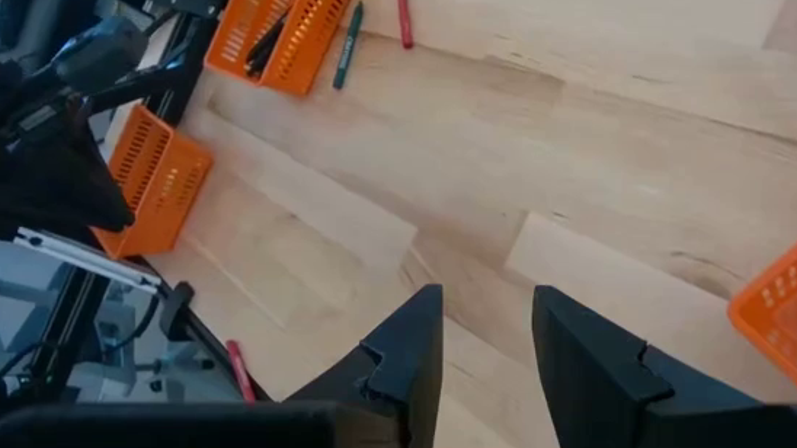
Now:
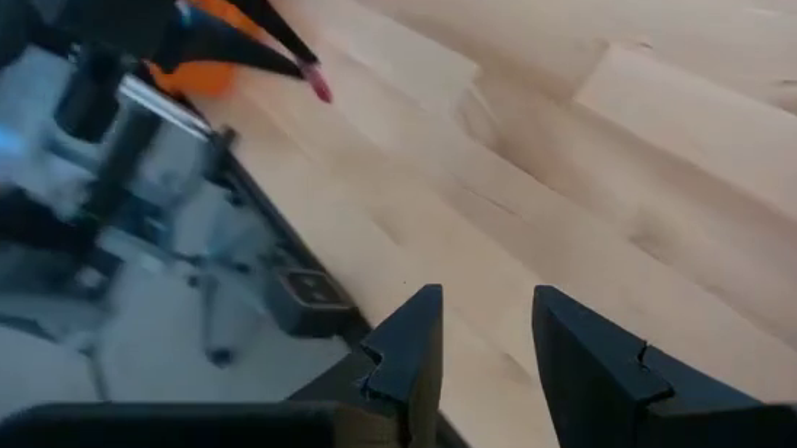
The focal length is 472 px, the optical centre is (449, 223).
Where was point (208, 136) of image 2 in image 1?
[162, 291]
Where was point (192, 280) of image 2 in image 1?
[155, 384]
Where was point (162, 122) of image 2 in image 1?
[108, 283]
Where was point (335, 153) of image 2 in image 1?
[291, 310]
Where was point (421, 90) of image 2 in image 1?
[365, 250]
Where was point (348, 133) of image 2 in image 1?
[301, 290]
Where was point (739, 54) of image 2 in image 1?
[635, 225]
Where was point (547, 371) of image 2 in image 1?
on the gripper
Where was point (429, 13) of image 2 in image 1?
[363, 174]
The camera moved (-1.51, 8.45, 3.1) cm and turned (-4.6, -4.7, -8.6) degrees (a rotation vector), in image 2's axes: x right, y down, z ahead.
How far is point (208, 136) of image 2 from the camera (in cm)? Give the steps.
Match in image 1: (162, 291)
Lens distortion: small
Without the rotation = (162, 291) rotated by (4.6, 4.7, 8.6) degrees = (210, 212)
Disparity in y = 212 − 136 = 76 px
Pixels from centre = 212 − 223 = -11 px
Depth = (focal length × move down − pixels from centre × move ahead) ÷ disparity = (472 × 8.45 − (-11) × 3.1) ÷ 76 = (3988.4 − (-34.1)) ÷ 76 = 4022.5 ÷ 76 = 52.9 cm
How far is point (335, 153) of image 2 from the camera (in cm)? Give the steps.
Match in image 1: (291, 310)
Lens distortion: small
Without the rotation = (291, 310) rotated by (4.6, 4.7, 8.6) degrees = (326, 249)
Disparity in y = 249 − 153 = 96 px
Pixels from centre = 249 − 223 = 26 px
Depth = (focal length × move down − pixels from centre × move ahead) ÷ disparity = (472 × 8.45 − 26 × 3.1) ÷ 96 = (3988.4 − 80.6) ÷ 96 = 3907.8 ÷ 96 = 40.7 cm
